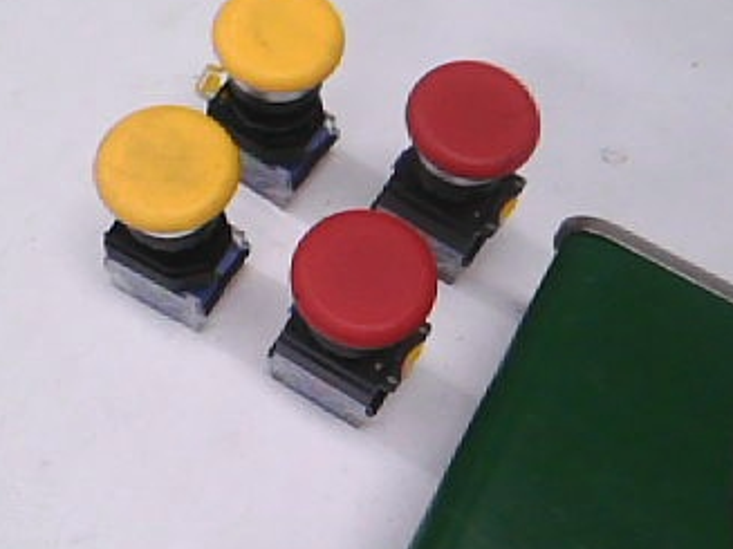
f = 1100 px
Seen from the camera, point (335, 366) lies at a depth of 31.0 cm.
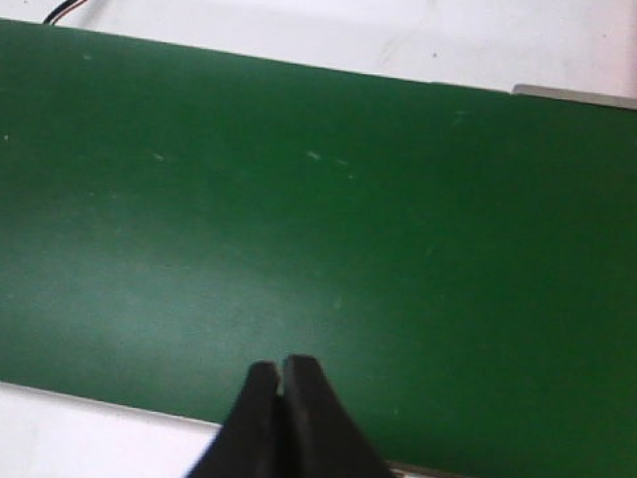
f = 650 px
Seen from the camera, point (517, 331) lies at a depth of 24.1 cm.
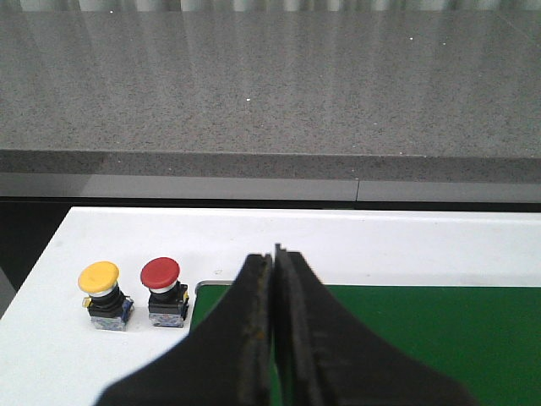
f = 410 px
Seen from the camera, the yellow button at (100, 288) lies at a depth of 40.5 cm.
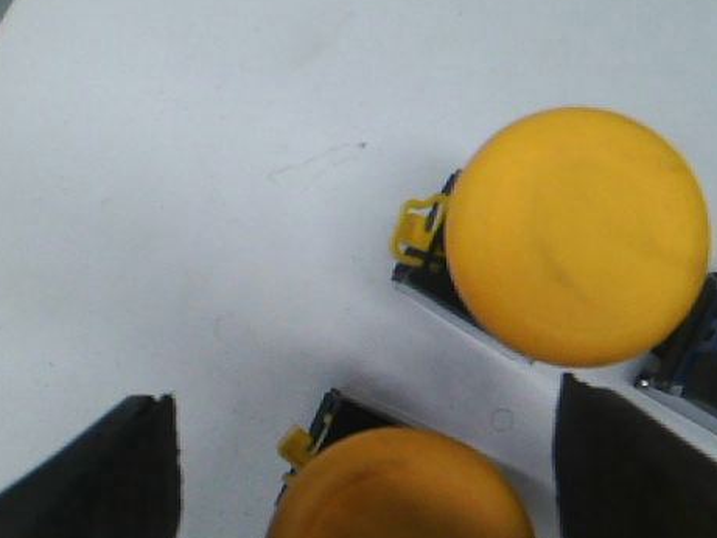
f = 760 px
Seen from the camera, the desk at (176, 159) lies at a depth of 18.3 cm.
